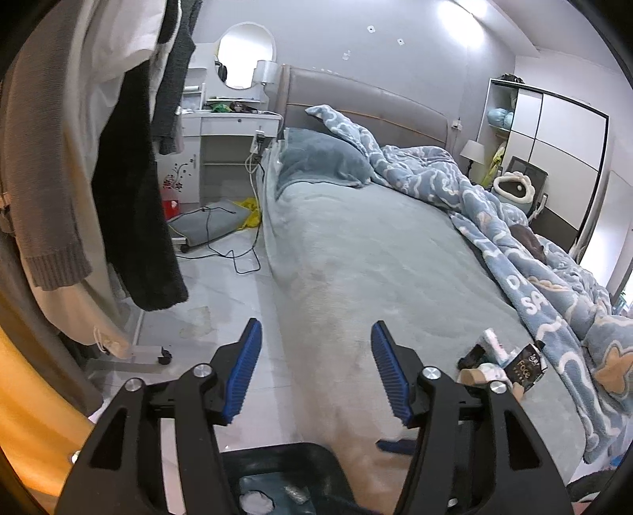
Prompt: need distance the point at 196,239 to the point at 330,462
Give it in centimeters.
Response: I'd say 114.7 centimeters.

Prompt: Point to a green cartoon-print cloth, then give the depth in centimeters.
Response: The camera can't see the green cartoon-print cloth from here.

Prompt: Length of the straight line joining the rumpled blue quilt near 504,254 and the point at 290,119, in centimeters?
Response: It comes to 142.6 centimeters.

